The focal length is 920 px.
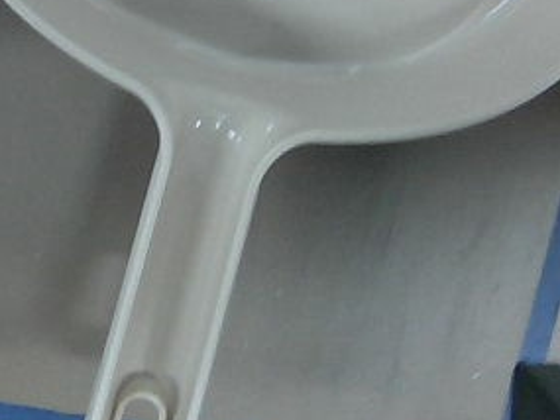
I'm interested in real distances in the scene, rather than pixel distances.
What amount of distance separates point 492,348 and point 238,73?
13.8 cm

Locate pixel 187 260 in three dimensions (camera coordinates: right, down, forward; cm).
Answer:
(-2.4, 1.3, 24.2)

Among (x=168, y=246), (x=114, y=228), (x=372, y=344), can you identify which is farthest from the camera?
(x=372, y=344)

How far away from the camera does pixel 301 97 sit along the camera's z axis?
284 mm

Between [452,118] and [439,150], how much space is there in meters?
0.02

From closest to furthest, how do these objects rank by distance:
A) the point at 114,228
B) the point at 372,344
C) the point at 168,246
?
the point at 168,246 < the point at 114,228 < the point at 372,344

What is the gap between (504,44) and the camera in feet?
1.00

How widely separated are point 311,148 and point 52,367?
0.12 m

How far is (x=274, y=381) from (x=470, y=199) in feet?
0.31

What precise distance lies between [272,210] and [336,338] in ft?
0.17

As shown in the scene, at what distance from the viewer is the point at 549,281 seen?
333 millimetres

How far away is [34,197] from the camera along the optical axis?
1.005 ft

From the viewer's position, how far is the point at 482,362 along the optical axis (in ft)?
1.11

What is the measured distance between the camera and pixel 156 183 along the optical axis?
0.24 m

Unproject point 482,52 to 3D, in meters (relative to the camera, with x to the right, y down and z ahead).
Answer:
(0.065, -0.051, 0.305)

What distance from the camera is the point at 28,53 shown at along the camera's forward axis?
0.29 meters

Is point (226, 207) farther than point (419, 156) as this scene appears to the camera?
No

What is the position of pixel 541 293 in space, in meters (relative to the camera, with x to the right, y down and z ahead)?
(0.090, 0.029, 0.334)

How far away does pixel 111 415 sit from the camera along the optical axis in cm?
24.0

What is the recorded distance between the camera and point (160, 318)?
242 millimetres

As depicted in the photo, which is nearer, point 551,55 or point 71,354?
point 551,55

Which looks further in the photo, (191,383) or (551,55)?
(551,55)

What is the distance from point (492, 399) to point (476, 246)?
0.192 ft
